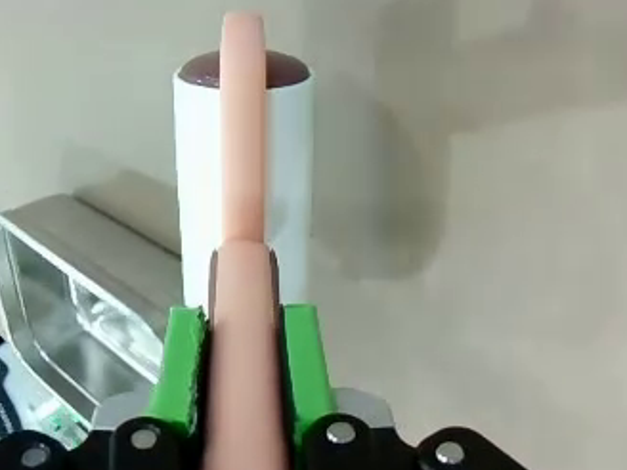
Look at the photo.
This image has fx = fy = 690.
Depth estimate for the surface at 553,373, please. In centimeters, please. Answer: The surface at 553,373 has a depth from the camera of 23.7 cm.
I need to know if the surface at 329,213 is closer than 52 cm to the camera. Answer: Yes.
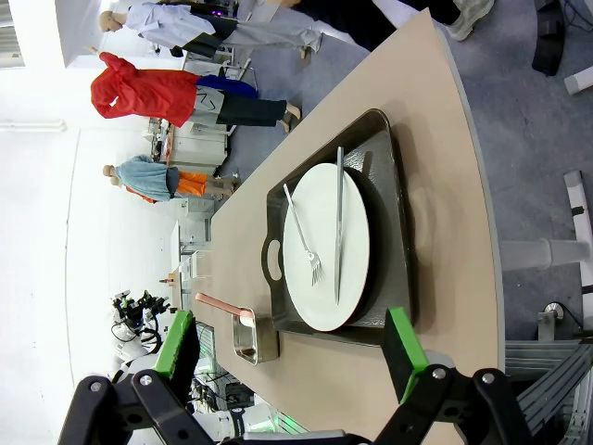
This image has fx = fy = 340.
Depth estimate for the surface at 225,99, please. In centimeters, please. Answer: The surface at 225,99 has a depth from the camera of 227.0 cm.
I need to know if the surface at 315,75 is closer than 500 cm to the camera. Answer: Yes.
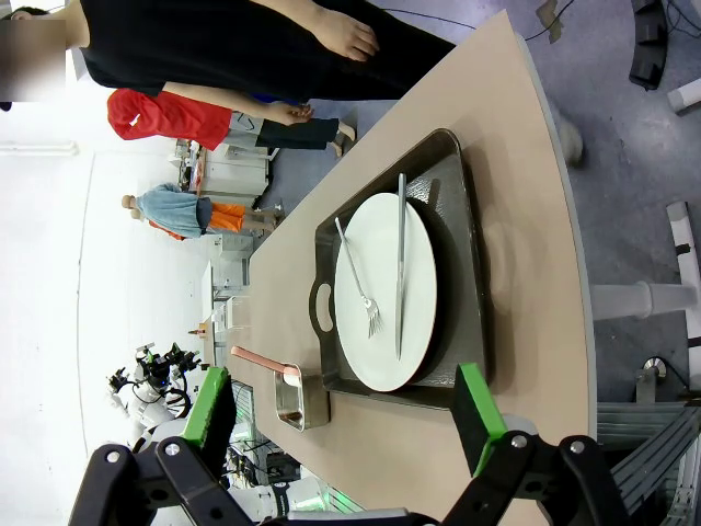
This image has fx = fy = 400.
Depth estimate for the surface at 524,263, please. In centimeters, please. Answer: The surface at 524,263 has a depth from the camera of 33.2 cm.
I need to know if the surface at 47,214 is closer than 900 cm to the camera. Answer: Yes.
